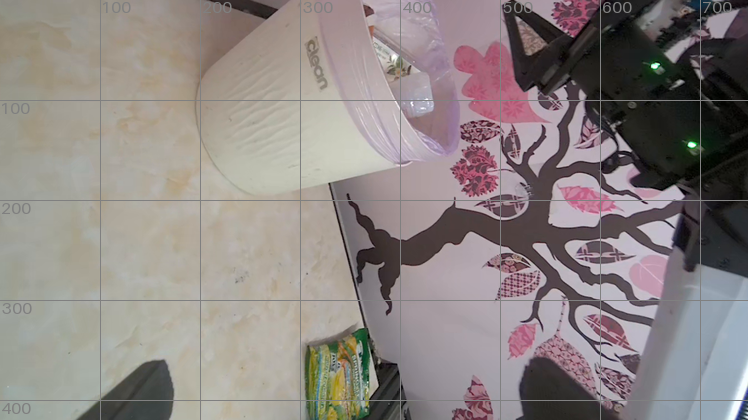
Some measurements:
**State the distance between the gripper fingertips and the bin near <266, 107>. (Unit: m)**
0.382

